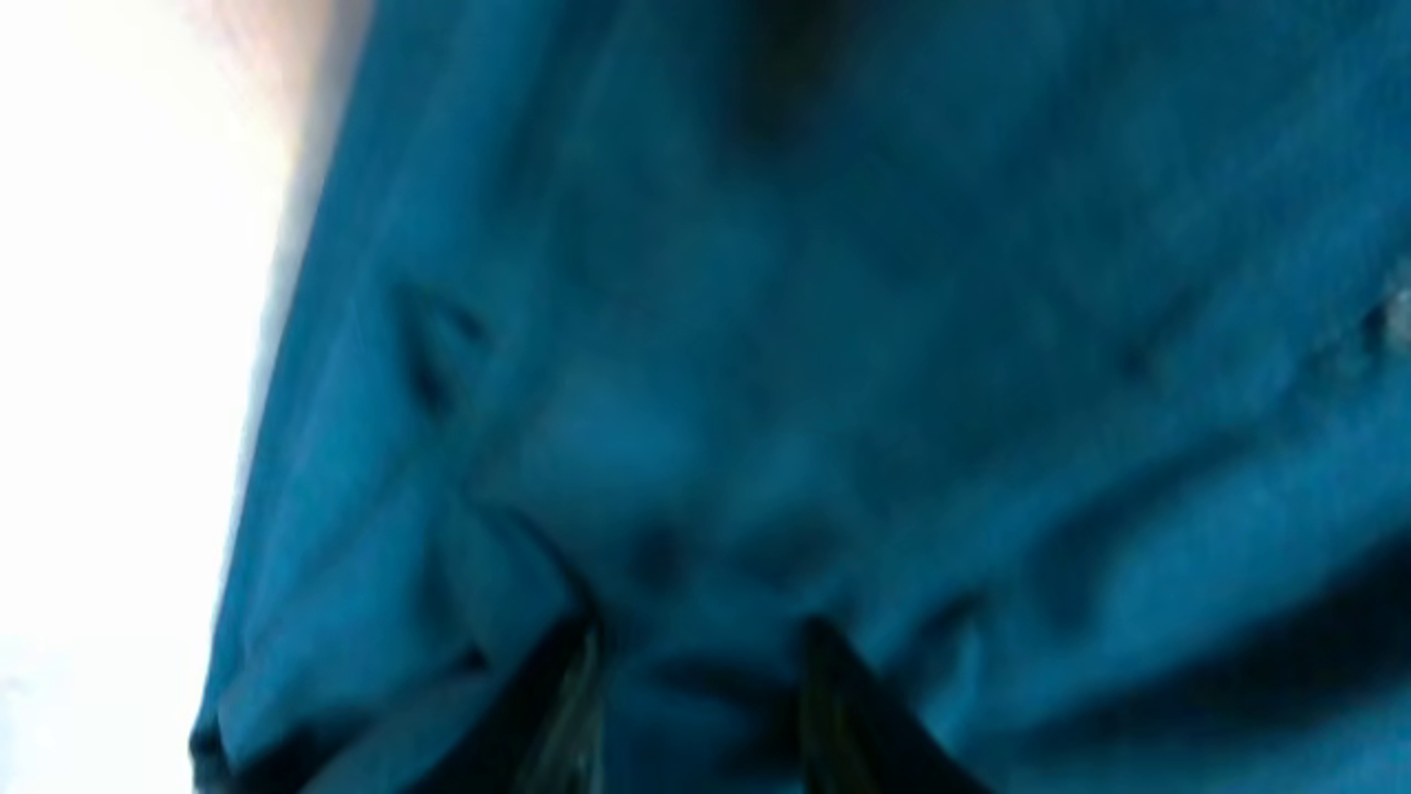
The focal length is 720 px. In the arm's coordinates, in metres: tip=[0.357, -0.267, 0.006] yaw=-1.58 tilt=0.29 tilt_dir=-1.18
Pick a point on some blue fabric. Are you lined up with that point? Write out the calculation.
Blue fabric: pixel (854, 312)
Spot straight below the gripper: (679, 599)
Gap right in the picture ≈ 0.026 m
Gap up in the picture ≈ 0.041 m
Picture right, in the arm's axes = (cos(yaw), sin(yaw)) = (cos(-1.58), sin(-1.58)) = (-0.009, -1.000)
Picture up, in the arm's axes = (-sin(yaw), cos(yaw)) = (1.000, -0.009)
Move = gap right × picture right + gap up × picture up = 0.026 × (-0.009, -1.000) + 0.041 × (1.000, -0.009) = (0.041, -0.026) m
New position = tip + move = (0.357, -0.267) + (0.041, -0.026) = (0.398, -0.293) m
Distance to move = √(0.041² + (-0.026)²) = 0.049 m
Lined up (within 0.02 m)? 0.049 ≥ 0.02, so no
